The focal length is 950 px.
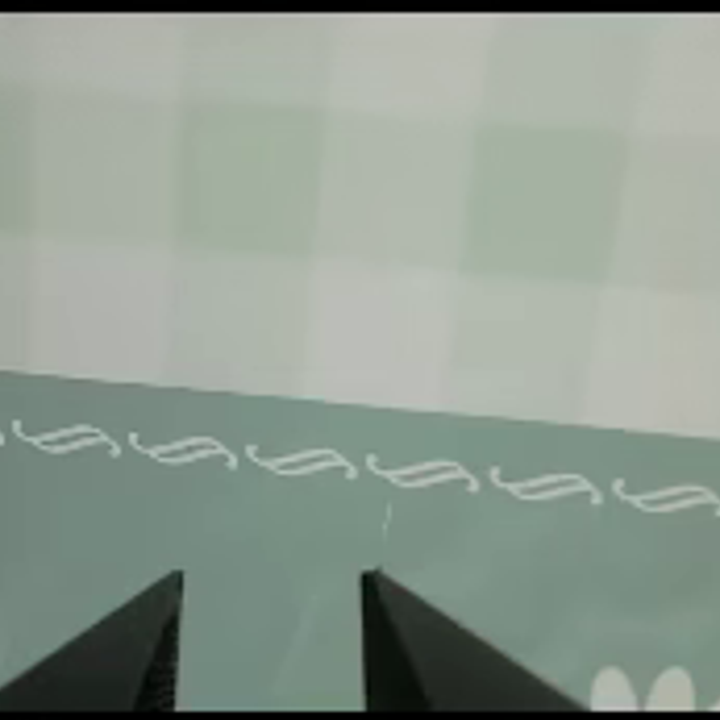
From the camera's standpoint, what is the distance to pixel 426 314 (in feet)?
0.93

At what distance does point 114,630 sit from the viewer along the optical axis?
0.15 meters

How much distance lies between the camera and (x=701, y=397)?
292 mm

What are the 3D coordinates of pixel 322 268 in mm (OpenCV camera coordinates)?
(-11, -27, 280)

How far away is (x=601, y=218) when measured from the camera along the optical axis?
27.9 cm

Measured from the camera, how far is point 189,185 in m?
0.27

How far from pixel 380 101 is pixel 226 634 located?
172 millimetres

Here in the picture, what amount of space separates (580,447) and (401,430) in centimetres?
5.4

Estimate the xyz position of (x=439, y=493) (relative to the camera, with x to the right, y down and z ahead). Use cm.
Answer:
(2.4, 4.1, 29.7)

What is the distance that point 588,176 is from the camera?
0.904ft

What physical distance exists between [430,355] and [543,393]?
0.116 ft

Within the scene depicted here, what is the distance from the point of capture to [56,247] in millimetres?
275

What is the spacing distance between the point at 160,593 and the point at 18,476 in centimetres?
13.7

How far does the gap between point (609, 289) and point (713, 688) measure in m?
0.14

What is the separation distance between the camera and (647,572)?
304 millimetres

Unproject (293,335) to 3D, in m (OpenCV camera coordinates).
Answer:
(-0.020, -0.007, 0.284)

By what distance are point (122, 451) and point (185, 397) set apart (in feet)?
0.09

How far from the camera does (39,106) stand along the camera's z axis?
0.27 meters
